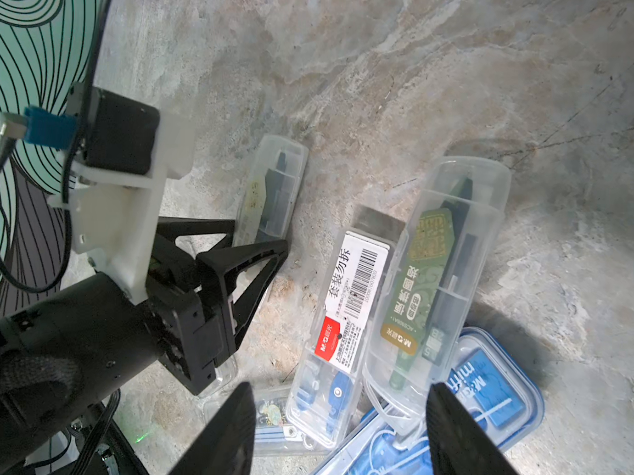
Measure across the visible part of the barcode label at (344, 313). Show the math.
True size ≈ 7.7 cm
Edge pixels: (330, 362), (367, 238)
Size in pixels = √((367 - 330)² + (362 - 238)²) = 129 px
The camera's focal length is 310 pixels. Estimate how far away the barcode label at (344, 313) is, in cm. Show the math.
Depth = focal length × true size / size in pixels = 310 × 7.7 / 129 = 18.5 cm
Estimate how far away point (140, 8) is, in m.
0.377
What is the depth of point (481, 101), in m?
0.175
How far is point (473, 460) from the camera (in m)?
0.065
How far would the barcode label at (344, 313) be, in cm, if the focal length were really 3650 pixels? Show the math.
Depth = focal length × true size / size in pixels = 3650 × 7.7 / 129 = 217.9 cm
